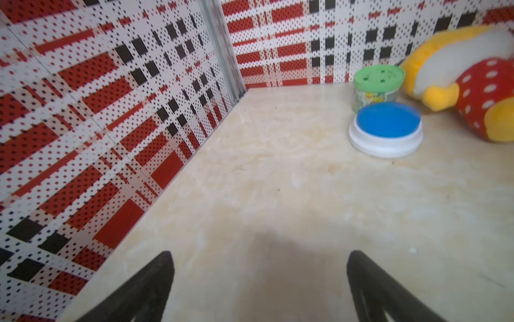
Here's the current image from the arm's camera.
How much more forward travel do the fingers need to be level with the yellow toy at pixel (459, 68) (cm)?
19.4 cm
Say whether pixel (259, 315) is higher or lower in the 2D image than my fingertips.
lower
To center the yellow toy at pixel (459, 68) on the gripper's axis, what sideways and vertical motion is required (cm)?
right by 25.8 cm, then up by 8.0 cm
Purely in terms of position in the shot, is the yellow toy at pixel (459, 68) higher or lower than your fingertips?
higher
